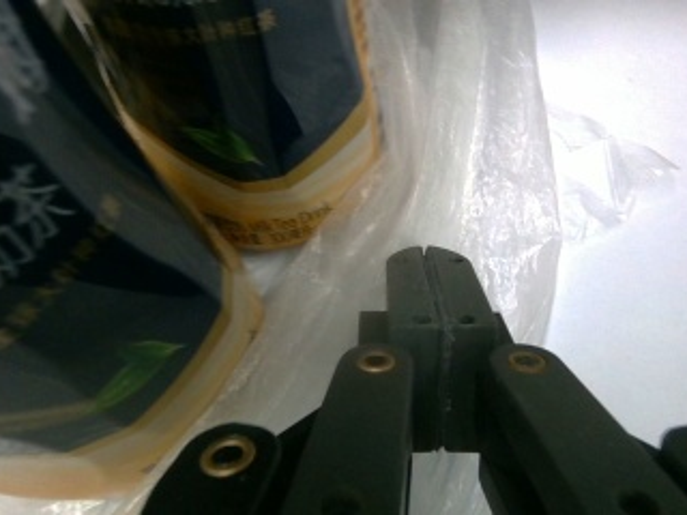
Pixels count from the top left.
Estimate the camera's range to the spot at pixel 125,234. (in centimetres) Round it. Digits only.
Answer:
6
Estimate the camera's range to the spot at pixel 385,159. (in centimetres) Round it. Digits only.
Answer:
12
Estimate the camera's range to the spot at pixel 520,368. (in centimetres) Round it. Digits only.
Answer:
7
